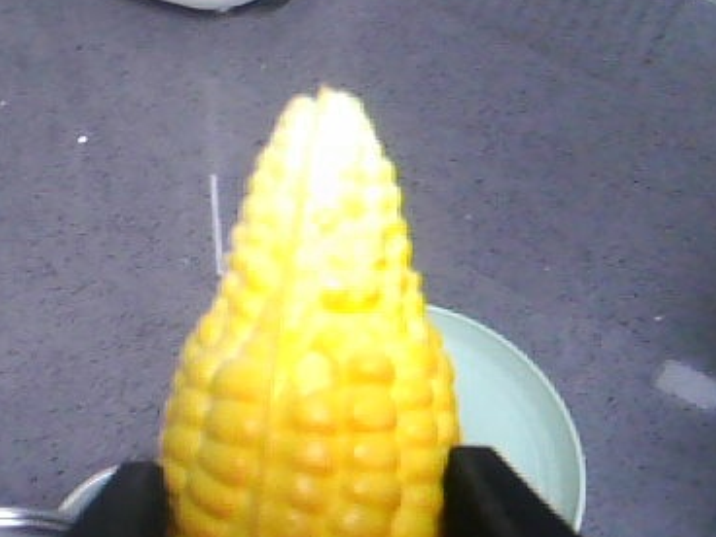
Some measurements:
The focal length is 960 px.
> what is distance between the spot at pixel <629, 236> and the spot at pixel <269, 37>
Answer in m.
They're about 0.307 m apart.
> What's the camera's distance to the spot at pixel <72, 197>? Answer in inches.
The depth is 24.5 in.
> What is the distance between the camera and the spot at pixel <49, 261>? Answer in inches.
23.1 in or so.
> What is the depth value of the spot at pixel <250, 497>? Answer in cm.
Maybe 10.3 cm.
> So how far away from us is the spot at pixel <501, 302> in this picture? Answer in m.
Looks like 0.605 m.
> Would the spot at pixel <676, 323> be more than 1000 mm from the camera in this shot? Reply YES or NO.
NO
